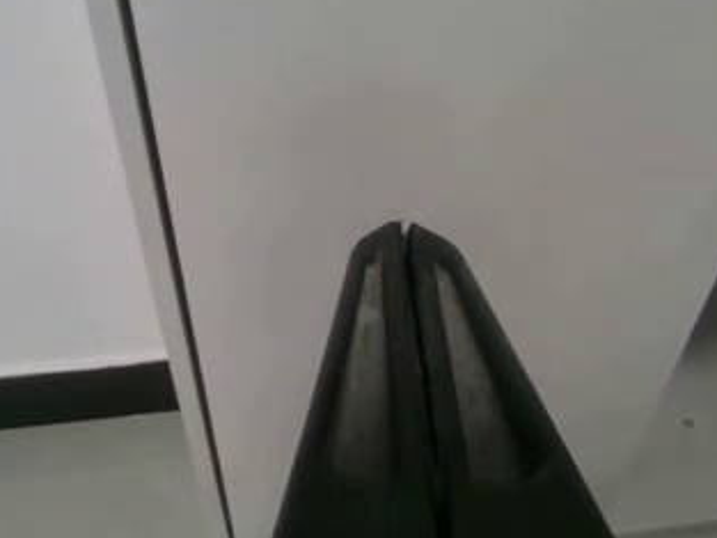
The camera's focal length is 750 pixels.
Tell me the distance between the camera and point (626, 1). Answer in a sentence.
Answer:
In this image, the depth of point (626, 1) is roughly 0.226 m.
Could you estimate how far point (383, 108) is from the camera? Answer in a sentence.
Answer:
The scene depth at point (383, 108) is 0.230 m.
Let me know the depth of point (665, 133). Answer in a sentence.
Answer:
The photo places point (665, 133) at a depth of 0.264 m.
